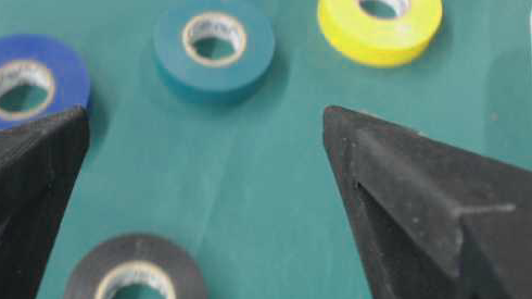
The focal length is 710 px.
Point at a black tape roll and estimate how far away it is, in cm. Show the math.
Position in the image: (125, 260)
Edges: (68, 281), (203, 279)
Span in the image = √((203 − 68)² + (281 − 279)²) = 135 px
Actual span ≈ 6.2 cm
Distance from the camera = focal length × actual span / span in the image = 710 × 6.2 / 135 = 32.6 cm
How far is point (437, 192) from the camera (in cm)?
9.5
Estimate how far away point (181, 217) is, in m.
0.36
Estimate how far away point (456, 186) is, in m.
0.10
